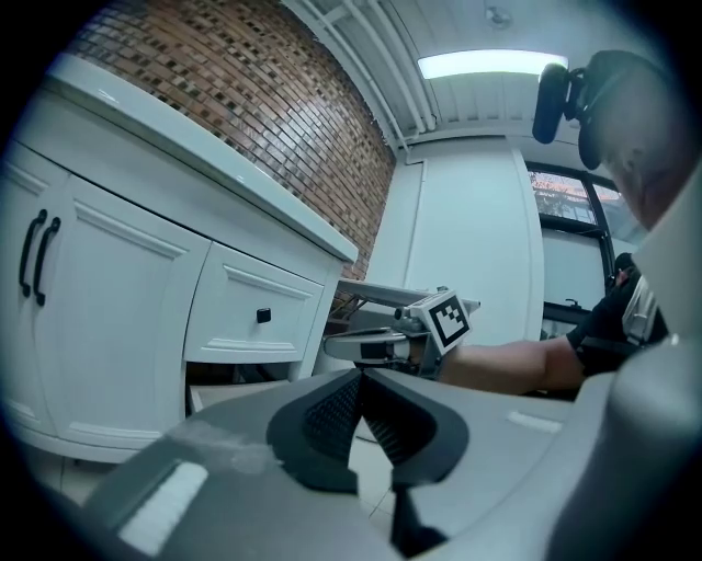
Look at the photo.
Question: From where this photo was taken, how far away is the spot at x=359, y=227? Reply in plain English.
Answer: 1.263 m.

Question: Is the spot at x=507, y=290 at a shallower depth than the spot at x=247, y=202?
Answer: no

Question: From this vantage point, how far off is the spot at x=264, y=240? Reply in plain English.
Answer: About 0.310 m from the camera.

Question: Is it more than 0.13 m from the camera to the spot at x=263, y=237?
Answer: yes

Question: Estimate how far from the lens the spot at x=249, y=323 is. Reply in plain English.
Answer: 0.305 m or so.

Question: From the spot at x=507, y=290, how far is the spot at x=247, y=202? Reply in plain English.
Answer: approx 1.334 m

Question: distance the spot at x=359, y=227 and the spot at x=281, y=366
Reply in plain English.
Answer: About 1.100 m apart.

